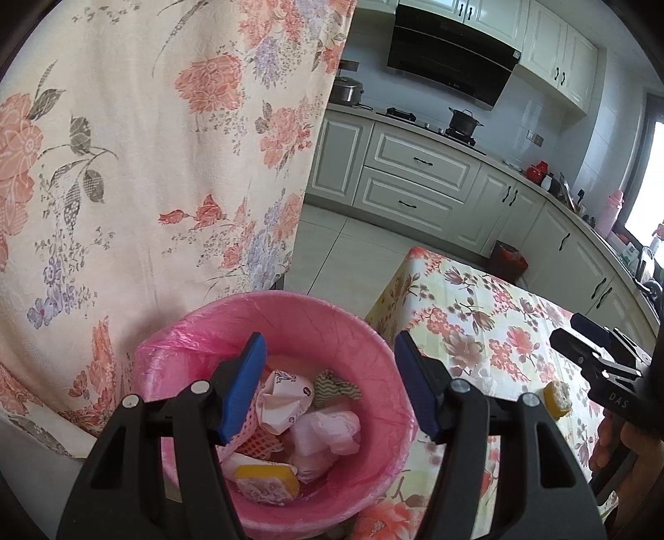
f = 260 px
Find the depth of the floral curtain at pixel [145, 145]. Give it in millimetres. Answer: 160mm.
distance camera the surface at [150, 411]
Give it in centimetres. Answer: 6cm.
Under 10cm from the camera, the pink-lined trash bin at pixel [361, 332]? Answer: No.
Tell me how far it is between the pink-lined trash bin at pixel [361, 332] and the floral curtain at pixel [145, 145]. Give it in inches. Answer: 11in.
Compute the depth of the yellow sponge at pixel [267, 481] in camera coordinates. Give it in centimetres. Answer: 20cm.
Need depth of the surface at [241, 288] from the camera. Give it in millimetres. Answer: 433mm.
